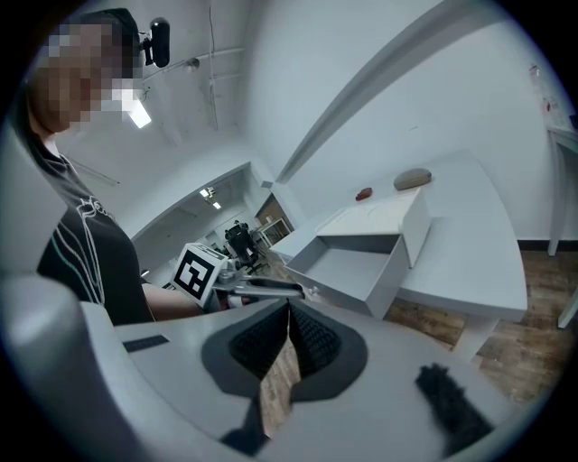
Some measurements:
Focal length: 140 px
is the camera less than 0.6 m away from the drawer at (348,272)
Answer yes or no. yes
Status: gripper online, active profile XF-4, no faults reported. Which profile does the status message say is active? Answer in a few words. Profile XF-4
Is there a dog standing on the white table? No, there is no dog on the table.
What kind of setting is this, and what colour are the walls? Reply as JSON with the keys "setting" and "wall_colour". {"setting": "indoor room", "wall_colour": "white"}
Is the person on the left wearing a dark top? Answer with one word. Yes
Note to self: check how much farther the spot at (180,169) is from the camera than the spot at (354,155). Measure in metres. 0.91
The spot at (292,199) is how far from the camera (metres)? 2.62
